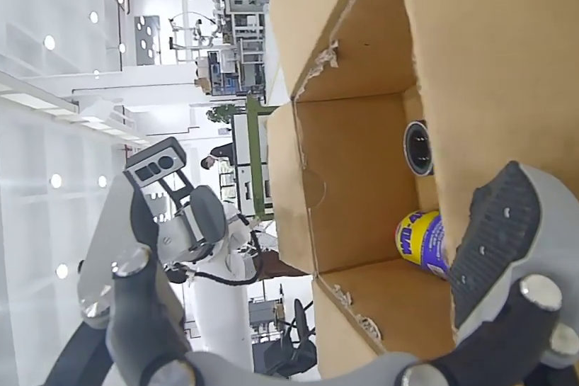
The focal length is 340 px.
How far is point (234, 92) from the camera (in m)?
6.303
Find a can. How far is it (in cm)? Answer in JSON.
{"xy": [418, 235], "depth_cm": 34.0}
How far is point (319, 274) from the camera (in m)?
0.420
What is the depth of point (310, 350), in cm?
312.6
